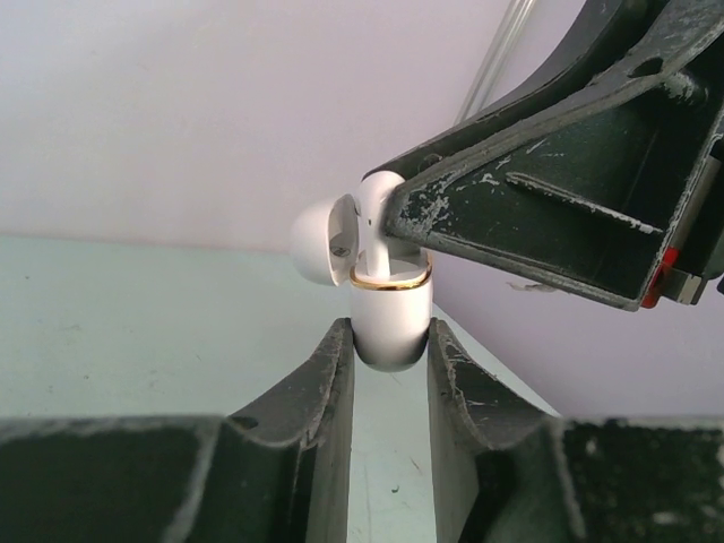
Input: depth of the open charging case at 389,316
Roughly is fine.
Output: 0.13 metres
Input: The point at 545,311 further away than the point at 425,205?
Output: yep
Input: Which is farther from the spot the photo was taken from, the point at 404,158 or the point at 470,518?
Output: the point at 404,158
